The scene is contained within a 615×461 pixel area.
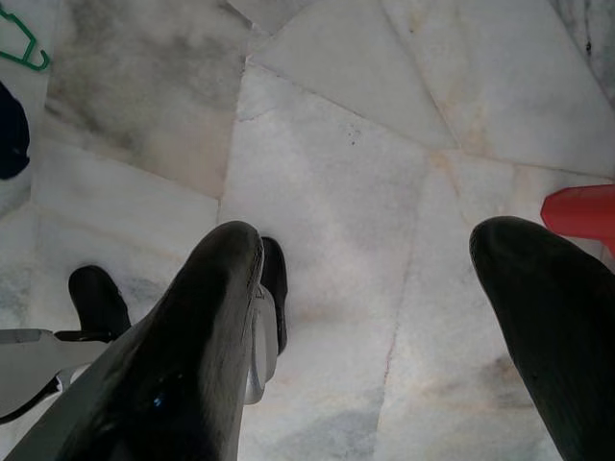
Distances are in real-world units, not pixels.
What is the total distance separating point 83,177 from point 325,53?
424 millimetres

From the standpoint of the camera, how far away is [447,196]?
0.625 m

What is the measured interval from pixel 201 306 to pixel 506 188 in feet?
2.175

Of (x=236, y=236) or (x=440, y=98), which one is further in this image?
(x=440, y=98)

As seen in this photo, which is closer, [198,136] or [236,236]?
[236,236]

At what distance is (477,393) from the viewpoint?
0.658 meters

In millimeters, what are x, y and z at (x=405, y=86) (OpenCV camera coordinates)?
(149, -217, 607)

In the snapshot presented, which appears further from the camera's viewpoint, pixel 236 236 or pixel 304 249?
pixel 304 249

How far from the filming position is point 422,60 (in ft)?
1.984

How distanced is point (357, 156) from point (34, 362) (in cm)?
48.5

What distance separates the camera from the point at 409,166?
61.8 cm

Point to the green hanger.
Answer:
(23,43)

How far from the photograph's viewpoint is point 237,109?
0.600 meters

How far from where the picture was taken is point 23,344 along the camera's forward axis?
1.195ft

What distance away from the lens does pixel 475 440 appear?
0.668 meters

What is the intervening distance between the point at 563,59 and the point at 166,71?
625mm

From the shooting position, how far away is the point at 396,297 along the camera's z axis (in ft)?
2.084

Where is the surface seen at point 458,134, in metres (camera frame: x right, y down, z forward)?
(0.238, -0.144, 0.617)
